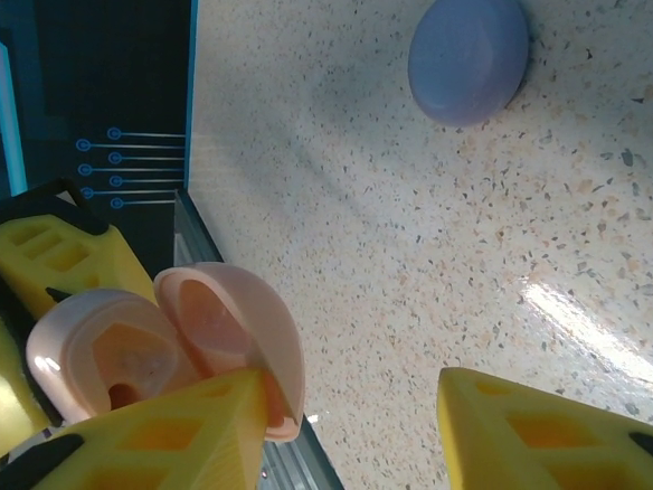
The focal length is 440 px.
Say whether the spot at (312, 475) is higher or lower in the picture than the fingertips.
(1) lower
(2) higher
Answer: (1)
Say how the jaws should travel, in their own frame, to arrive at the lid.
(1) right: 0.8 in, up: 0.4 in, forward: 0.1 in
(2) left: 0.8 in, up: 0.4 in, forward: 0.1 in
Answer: (2)
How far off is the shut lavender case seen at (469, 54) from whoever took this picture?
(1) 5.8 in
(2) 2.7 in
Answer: (1)
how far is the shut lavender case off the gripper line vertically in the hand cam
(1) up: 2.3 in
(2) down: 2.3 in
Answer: (1)
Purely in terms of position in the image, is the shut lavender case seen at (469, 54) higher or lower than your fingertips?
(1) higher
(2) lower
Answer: (1)
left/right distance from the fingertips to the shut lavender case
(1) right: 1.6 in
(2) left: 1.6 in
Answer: (1)
